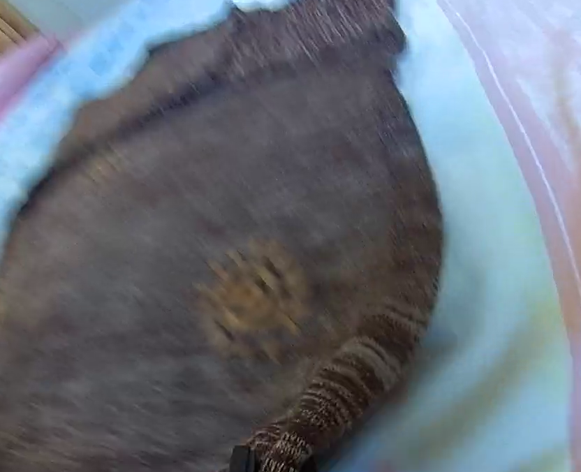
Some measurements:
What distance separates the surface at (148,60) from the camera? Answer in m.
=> Approx. 0.504 m
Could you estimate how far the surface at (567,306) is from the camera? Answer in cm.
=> Approx. 13.5 cm
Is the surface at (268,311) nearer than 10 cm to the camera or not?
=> Nope
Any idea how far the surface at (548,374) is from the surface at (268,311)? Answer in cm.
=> Approx. 12.0 cm
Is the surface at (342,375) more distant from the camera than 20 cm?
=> Nope
